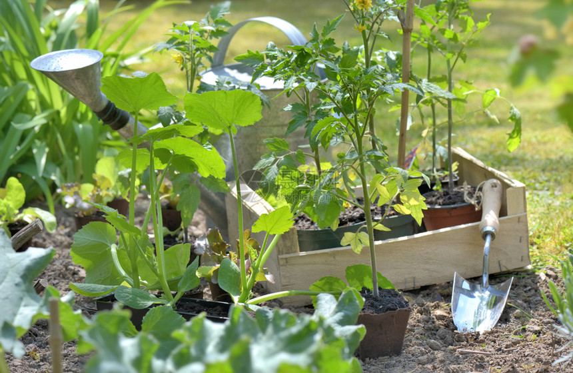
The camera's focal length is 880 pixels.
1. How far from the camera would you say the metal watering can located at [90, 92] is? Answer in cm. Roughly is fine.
141 centimetres
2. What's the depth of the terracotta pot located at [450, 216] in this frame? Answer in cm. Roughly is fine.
157 centimetres
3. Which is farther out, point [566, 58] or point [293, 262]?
point [293, 262]
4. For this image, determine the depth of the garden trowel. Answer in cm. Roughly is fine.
144 centimetres
